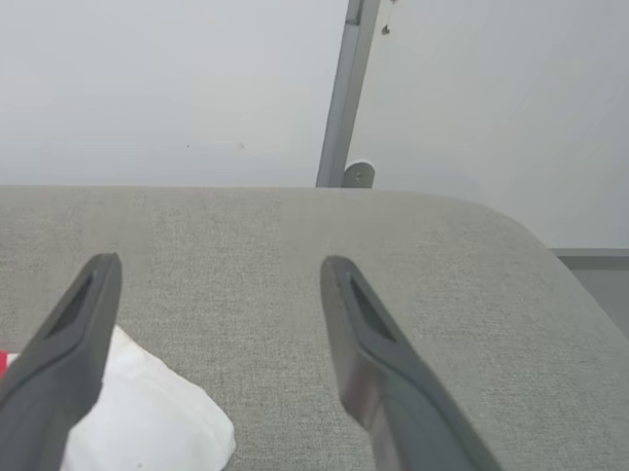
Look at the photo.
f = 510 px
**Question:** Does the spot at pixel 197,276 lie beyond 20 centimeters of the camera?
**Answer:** yes

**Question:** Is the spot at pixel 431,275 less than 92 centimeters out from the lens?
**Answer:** yes

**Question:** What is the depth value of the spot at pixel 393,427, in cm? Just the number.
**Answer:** 7.6

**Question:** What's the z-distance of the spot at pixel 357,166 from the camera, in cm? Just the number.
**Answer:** 72.0

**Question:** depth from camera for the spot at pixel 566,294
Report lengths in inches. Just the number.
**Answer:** 16.1

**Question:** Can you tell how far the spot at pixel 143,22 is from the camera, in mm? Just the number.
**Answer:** 481

